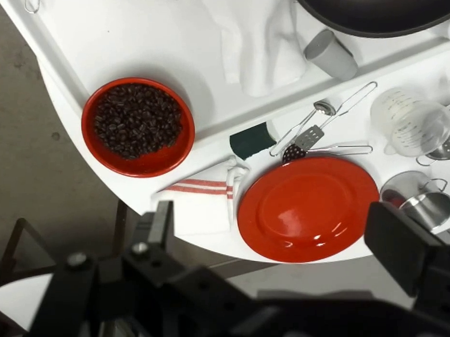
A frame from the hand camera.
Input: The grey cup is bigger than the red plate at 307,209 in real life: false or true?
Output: false
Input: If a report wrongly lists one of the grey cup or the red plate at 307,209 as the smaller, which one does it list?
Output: the red plate
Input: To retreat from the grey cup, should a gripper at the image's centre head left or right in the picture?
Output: left
